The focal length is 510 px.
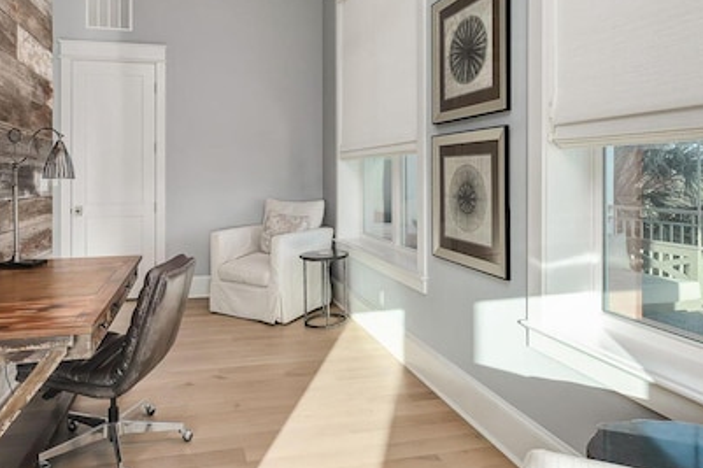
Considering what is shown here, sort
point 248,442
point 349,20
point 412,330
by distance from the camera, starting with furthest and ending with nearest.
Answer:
point 349,20
point 412,330
point 248,442

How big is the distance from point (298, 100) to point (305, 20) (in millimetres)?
807

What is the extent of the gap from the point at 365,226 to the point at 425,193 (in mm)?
1666

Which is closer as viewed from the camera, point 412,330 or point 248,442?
point 248,442

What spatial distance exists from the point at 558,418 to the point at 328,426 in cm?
102

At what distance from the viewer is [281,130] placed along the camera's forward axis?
4909 mm

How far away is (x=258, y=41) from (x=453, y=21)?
9.06 feet

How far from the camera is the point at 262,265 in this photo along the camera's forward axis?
4.16 m

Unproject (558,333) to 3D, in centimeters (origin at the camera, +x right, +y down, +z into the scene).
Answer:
(74, 35, 197)

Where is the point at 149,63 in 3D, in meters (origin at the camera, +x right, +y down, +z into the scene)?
(-1.89, -1.59, 4.44)

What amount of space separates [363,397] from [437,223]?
1.02 m

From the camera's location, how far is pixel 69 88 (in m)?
4.24

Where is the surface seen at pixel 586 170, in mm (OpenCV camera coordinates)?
(889, -251, 2012)

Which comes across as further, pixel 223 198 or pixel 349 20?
pixel 223 198

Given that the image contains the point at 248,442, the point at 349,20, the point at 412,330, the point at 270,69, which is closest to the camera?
the point at 248,442

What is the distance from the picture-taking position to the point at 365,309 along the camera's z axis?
399 cm

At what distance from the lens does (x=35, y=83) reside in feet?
8.82

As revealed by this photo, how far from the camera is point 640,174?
1830 mm

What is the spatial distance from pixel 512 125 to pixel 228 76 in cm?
330

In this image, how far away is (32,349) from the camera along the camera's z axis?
4.58 ft

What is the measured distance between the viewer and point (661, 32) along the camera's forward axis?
1.47 metres

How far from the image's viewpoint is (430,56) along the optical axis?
2.76 meters
